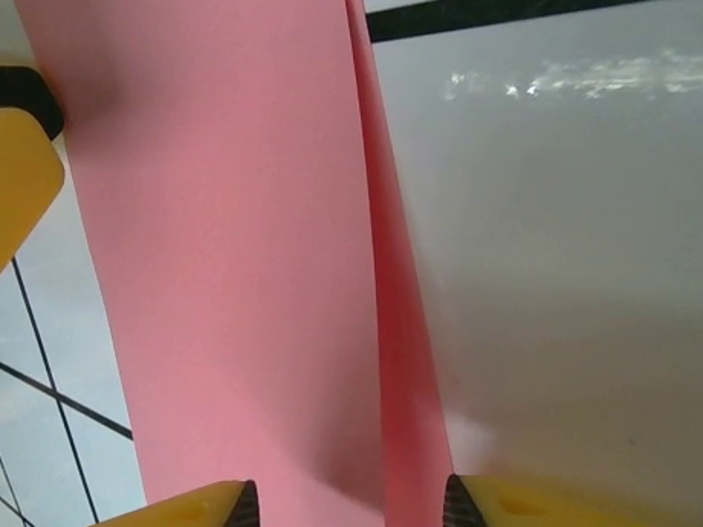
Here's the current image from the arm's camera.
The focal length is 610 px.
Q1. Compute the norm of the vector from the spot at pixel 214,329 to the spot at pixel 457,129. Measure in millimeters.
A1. approximately 75 millimeters

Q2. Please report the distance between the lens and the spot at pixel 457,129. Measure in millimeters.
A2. approximately 80 millimeters

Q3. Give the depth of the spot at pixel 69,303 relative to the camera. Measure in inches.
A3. approximately 6.9 inches

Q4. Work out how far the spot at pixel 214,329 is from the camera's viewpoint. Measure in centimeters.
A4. approximately 13.1 centimeters

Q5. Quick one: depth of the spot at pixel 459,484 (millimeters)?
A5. approximately 83 millimeters

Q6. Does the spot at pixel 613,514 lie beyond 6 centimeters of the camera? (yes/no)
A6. yes

